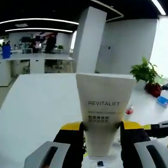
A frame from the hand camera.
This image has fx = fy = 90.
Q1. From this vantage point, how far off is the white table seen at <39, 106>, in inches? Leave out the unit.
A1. 19

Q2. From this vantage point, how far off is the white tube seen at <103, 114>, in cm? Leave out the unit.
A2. 9

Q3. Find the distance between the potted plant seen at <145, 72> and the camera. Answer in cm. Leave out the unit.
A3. 83

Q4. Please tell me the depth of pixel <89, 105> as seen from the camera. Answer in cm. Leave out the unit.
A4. 9

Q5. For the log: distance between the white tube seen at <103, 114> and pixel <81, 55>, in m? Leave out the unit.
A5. 2.80

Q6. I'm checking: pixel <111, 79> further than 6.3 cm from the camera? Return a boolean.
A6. True

